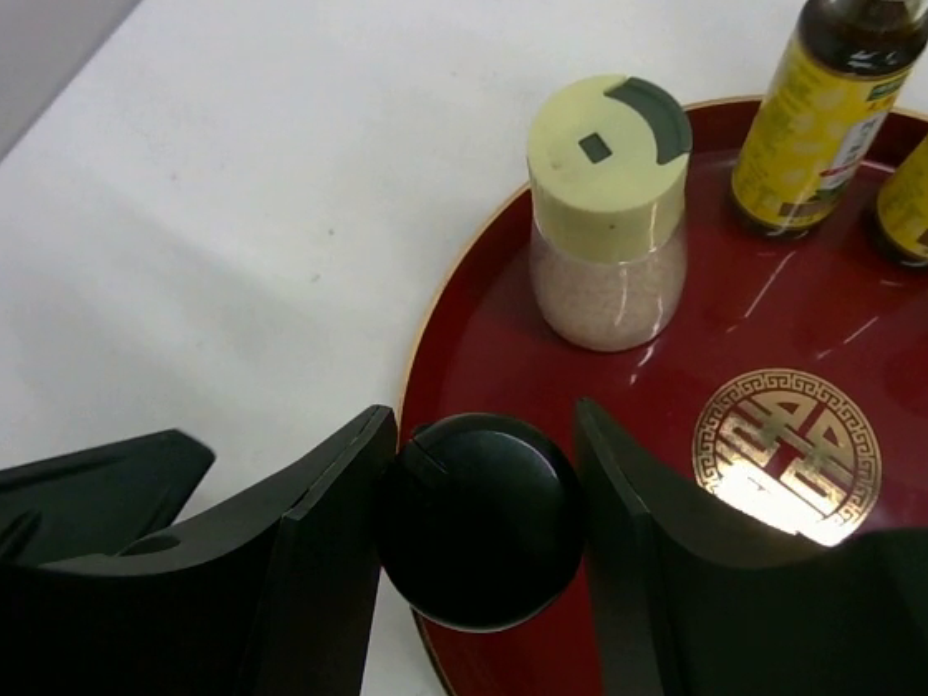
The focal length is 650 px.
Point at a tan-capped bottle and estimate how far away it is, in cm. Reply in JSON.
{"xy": [860, 33], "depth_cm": 18.1}
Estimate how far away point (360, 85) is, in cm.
34.4
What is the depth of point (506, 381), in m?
0.278
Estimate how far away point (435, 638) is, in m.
0.230
